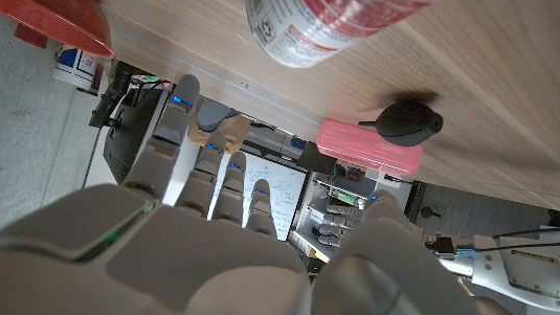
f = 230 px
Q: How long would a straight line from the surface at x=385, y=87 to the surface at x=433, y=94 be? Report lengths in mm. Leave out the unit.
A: 51
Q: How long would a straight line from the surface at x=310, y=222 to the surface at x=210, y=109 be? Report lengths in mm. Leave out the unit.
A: 1749
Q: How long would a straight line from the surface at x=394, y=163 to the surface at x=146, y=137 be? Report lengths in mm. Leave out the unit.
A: 784
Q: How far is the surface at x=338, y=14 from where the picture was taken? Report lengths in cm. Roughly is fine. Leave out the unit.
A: 9
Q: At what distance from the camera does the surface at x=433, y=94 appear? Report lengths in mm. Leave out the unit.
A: 272
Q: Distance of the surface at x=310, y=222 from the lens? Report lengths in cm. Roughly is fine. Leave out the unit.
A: 280
